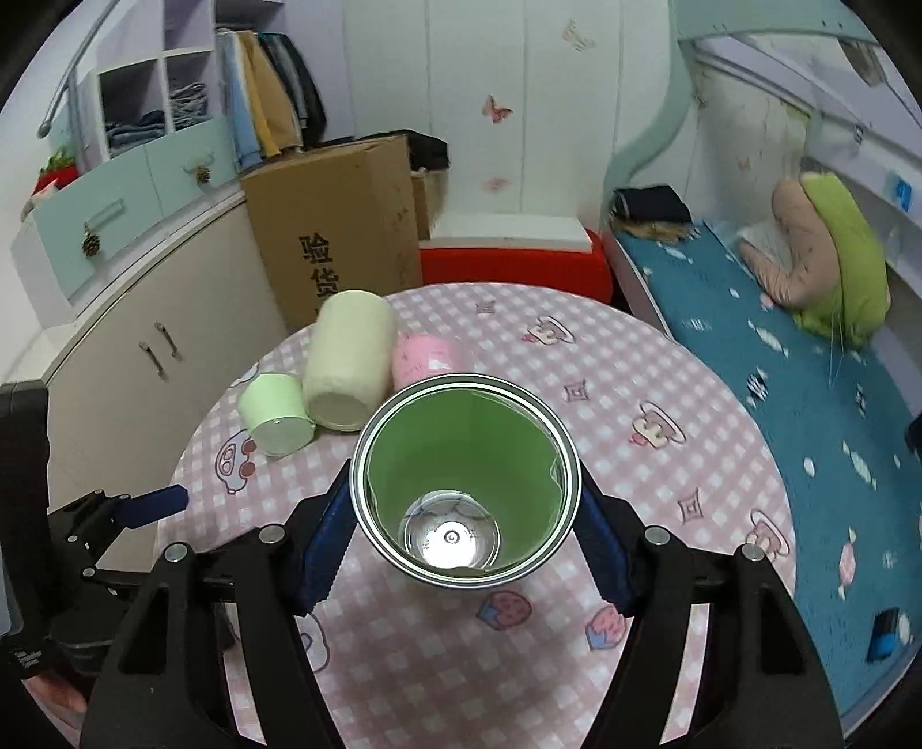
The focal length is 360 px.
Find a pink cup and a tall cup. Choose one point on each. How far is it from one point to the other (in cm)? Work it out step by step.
Pink cup: pixel (420, 355), depth ≈ 26.1 cm
Tall cup: pixel (353, 334), depth ≈ 27.4 cm
Offset in the image plane ≈ 5.9 cm
Depth offset = 27.4 − 26.1 = 1.3 cm
Straight-line distance = √(offset in the image plane² + depth offset²) = √(5.9² + 1.3²) = 6.0 cm
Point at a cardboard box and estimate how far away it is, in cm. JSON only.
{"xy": [430, 185], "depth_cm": 126.3}
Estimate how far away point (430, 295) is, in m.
0.435
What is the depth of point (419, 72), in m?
1.067
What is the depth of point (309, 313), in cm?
113.1
